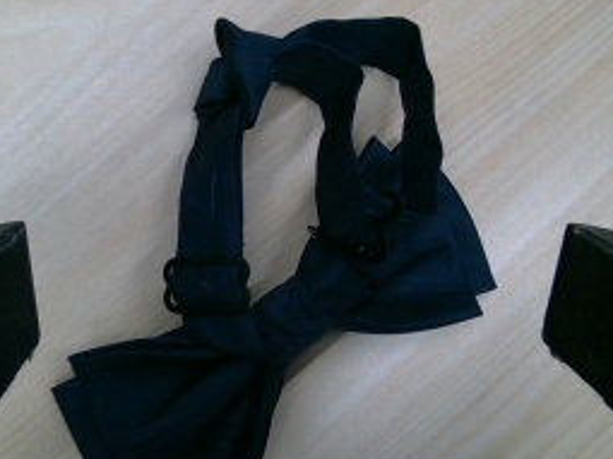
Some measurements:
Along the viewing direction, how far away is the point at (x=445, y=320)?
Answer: 13.9cm
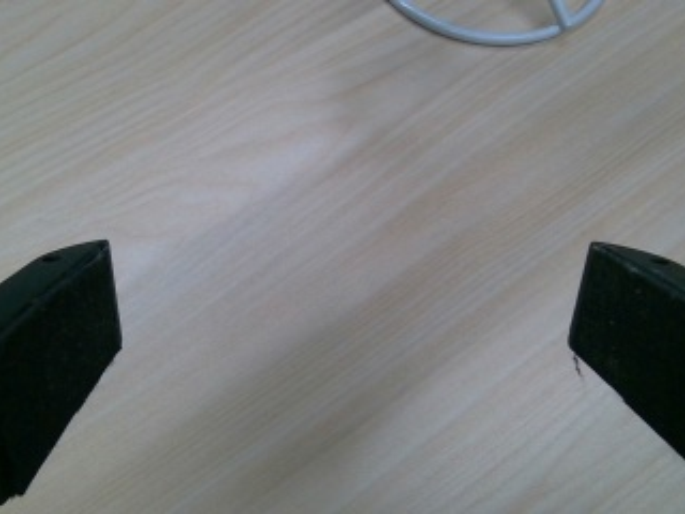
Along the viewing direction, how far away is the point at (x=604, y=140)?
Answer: 22.9cm
